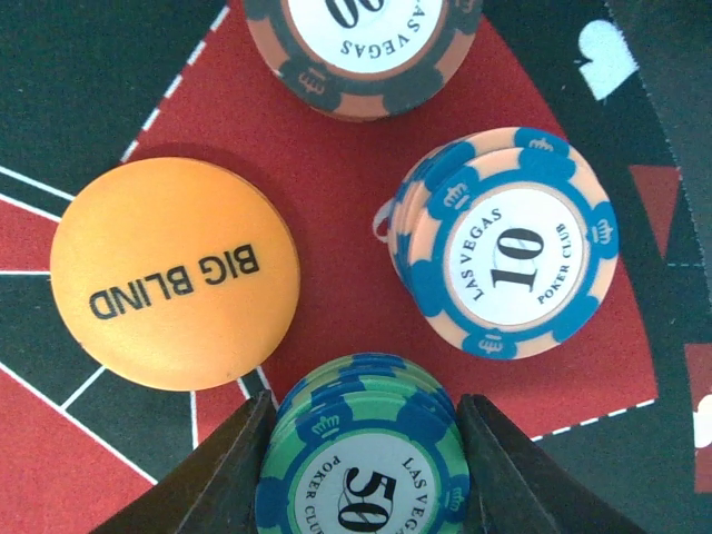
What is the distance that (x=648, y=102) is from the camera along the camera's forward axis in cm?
9.3

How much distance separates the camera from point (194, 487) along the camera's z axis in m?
0.06

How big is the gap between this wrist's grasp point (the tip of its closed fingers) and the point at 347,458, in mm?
20

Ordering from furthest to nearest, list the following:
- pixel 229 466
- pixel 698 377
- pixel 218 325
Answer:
pixel 698 377 → pixel 218 325 → pixel 229 466

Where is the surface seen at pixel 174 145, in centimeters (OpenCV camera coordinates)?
(-3.5, -2.4, 8.5)

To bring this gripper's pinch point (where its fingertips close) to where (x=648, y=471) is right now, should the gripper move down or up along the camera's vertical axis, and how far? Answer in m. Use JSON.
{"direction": "down", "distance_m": 0.021}

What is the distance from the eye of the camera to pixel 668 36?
9.1 centimetres

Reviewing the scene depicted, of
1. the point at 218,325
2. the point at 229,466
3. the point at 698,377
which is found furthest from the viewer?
the point at 698,377

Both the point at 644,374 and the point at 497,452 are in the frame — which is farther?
the point at 644,374

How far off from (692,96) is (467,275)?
68mm

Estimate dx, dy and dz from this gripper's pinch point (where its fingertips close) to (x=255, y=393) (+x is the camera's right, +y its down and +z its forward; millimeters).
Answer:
(-24, -5, 3)

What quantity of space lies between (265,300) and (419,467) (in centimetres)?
4.3

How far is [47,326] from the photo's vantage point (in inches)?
3.56

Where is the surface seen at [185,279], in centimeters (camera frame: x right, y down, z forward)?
(-3.3, 0.2, 8.6)

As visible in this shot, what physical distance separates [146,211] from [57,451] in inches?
2.36

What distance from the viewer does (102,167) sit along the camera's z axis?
0.09 metres

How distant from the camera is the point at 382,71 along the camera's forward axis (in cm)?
7.3

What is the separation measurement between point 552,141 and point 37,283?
10.4 centimetres

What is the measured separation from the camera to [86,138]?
0.08 meters

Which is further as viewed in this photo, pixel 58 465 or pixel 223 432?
pixel 58 465

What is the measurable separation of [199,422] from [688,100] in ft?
0.43

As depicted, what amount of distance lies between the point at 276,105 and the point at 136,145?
2.8 centimetres

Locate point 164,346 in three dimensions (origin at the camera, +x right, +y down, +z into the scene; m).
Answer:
(-0.039, 0.016, 0.089)

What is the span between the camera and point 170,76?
8.2cm

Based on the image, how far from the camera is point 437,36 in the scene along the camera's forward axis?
0.07 m

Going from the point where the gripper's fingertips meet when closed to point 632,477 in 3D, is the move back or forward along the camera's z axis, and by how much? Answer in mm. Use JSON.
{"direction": "forward", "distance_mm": 19}

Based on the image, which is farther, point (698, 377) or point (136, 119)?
point (698, 377)
